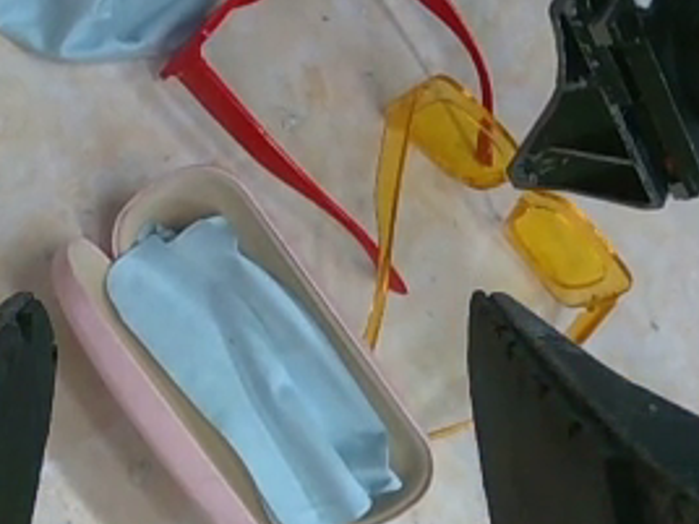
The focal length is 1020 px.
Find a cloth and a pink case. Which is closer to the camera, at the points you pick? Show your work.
Cloth: at (228, 332), depth ≈ 39.7 cm
Pink case: at (194, 449), depth ≈ 33.8 cm
Compare the depths: 33.8 < 39.7
Answer: pink case
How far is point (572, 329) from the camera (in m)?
0.519
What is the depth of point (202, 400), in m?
0.391
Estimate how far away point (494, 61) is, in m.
0.551
